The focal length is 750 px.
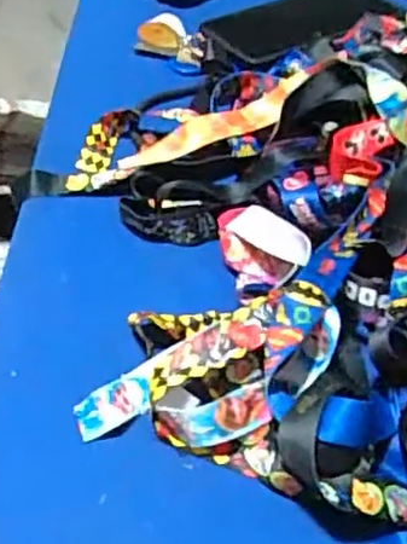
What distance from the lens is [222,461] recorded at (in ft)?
1.172

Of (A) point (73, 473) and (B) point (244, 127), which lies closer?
(A) point (73, 473)

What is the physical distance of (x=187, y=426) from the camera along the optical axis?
0.350 m

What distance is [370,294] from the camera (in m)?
0.389

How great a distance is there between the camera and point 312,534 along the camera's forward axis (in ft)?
1.100

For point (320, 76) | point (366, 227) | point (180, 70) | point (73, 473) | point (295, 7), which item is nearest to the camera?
point (73, 473)

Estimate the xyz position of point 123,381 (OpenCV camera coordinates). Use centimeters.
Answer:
(-4.0, 5.5, 37.2)

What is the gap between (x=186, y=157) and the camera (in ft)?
1.594

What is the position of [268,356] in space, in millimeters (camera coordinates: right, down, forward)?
(30, 40, 355)

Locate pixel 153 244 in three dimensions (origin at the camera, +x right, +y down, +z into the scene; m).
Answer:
(-0.030, -0.016, 0.442)

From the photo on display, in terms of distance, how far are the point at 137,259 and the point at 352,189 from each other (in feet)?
0.412

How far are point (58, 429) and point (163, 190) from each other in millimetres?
166

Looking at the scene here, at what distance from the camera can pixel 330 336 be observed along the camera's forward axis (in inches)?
14.70

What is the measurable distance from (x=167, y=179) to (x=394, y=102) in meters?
0.144

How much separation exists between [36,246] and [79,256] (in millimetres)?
27

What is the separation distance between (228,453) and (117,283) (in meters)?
0.118

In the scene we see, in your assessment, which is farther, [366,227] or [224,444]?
[366,227]

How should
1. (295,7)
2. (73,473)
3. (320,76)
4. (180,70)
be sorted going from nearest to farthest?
(73,473) → (320,76) → (180,70) → (295,7)

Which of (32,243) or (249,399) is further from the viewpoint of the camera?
(32,243)

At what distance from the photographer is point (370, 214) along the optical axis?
41.2 centimetres

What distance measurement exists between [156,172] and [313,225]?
0.116m

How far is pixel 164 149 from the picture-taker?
0.487m

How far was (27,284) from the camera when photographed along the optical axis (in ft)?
1.362
